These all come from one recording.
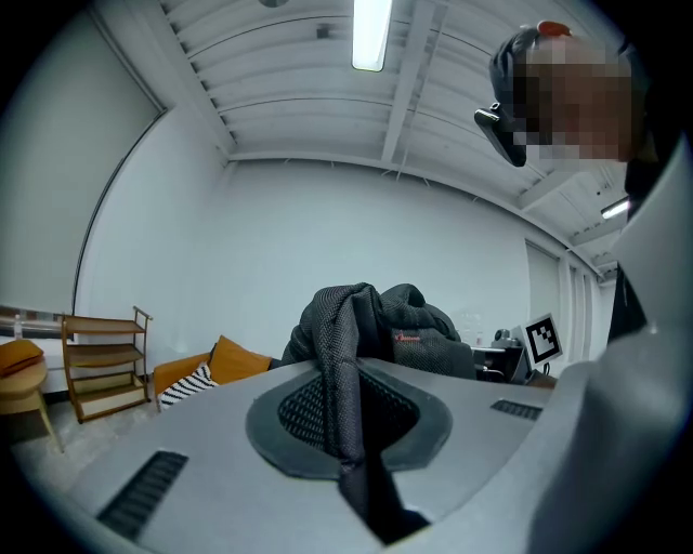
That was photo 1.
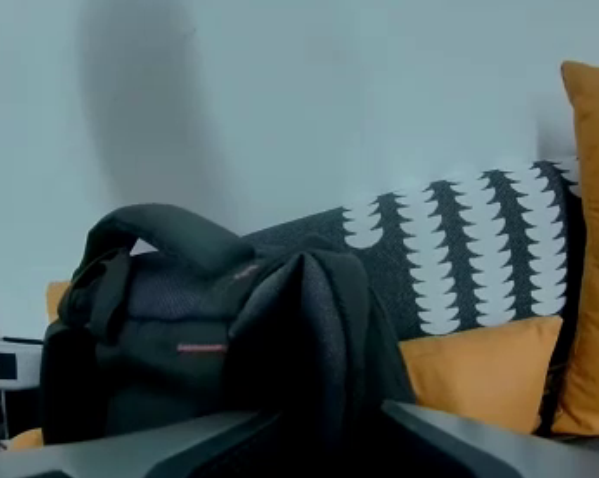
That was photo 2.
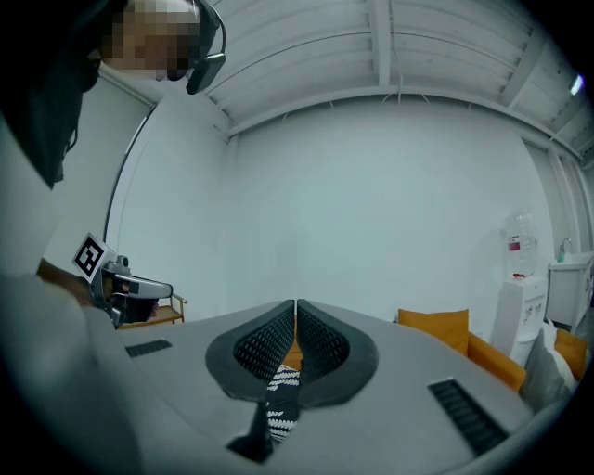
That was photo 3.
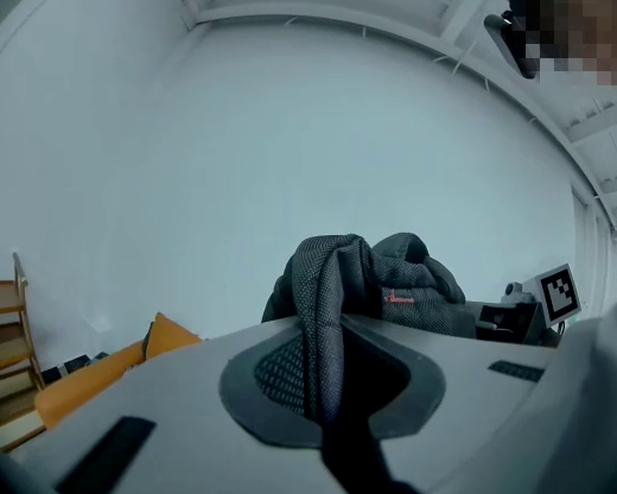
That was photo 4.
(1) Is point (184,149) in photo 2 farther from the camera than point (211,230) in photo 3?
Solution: Nope.
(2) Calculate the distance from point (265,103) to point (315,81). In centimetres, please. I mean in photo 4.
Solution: 30
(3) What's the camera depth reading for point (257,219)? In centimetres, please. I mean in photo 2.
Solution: 40
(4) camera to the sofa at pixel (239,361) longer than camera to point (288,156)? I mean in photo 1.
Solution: Nope.
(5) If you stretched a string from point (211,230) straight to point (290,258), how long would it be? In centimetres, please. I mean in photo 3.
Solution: 94
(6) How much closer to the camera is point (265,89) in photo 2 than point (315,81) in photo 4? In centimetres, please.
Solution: 40
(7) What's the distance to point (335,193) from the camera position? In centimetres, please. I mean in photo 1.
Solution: 149
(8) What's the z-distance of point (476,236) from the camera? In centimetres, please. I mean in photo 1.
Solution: 143
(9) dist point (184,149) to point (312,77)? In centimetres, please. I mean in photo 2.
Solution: 21
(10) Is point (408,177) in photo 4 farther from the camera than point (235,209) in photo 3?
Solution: Nope.
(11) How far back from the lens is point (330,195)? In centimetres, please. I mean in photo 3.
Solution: 107
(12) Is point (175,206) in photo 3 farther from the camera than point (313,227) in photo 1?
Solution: Nope.
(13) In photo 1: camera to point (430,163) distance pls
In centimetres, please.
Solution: 136
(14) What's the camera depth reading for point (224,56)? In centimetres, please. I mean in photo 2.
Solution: 31
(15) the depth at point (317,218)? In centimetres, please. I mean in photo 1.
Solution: 144
